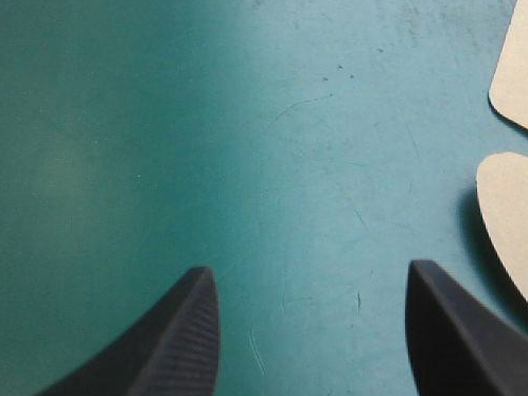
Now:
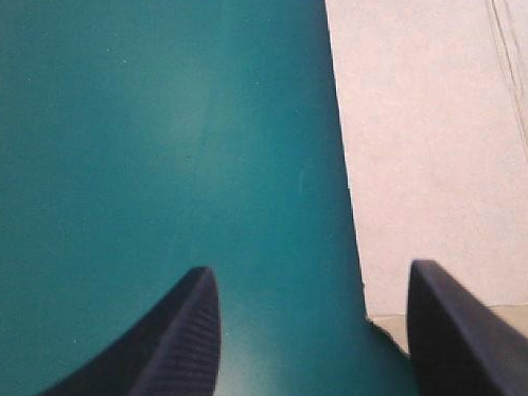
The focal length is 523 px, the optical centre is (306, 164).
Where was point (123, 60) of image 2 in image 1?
out of view
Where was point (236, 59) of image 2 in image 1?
[74, 113]
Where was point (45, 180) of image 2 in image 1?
out of view
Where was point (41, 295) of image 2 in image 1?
out of view
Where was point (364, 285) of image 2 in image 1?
hidden
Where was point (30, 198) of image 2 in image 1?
out of view
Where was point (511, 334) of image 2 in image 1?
on the gripper
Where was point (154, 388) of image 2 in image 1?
on the gripper
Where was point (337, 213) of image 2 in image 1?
hidden
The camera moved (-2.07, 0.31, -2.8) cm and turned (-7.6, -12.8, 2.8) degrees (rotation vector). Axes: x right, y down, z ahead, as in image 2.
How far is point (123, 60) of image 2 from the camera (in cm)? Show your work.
Match in image 1: out of view, so can't triangulate
Depth by eye ≈ 37.8 cm
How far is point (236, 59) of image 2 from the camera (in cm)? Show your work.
Match in image 1: (74, 113)
Lens distortion: small
With the camera's turn undone = (74, 113) rotated by (7.6, 12.8, -2.8) degrees = (196, 56)
Disparity in x = 196 - 236 = -40 px
Pixels from centre = 196 - 306 = -110 px
Depth = (focal length × move right - pixels from centre × move ahead) / disparity = (523 × (-2.07) - (-110) × (-2.8)) / (-40) = (-1082.61 - 308) / (-40) = -1390.61 / (-40) = 34.8 cm
